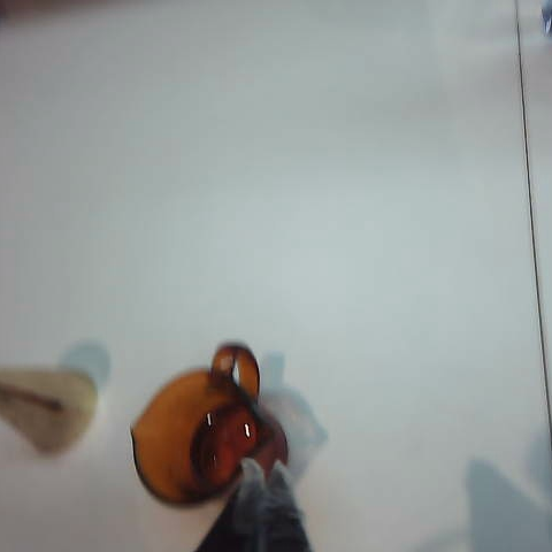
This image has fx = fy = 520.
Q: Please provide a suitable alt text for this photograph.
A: A gripper reaches toward an amber glass vessel, with a yellowish object partly visible at the left edge.
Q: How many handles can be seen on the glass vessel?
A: One handle can be seen on the glass vessel.
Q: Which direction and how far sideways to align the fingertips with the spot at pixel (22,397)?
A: left 16 cm
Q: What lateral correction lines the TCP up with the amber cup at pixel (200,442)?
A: left 6 cm
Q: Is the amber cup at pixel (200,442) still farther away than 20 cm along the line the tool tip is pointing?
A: no
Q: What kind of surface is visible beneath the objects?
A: The objects are on a plain, pale surface with a thin dark line running along the right side.
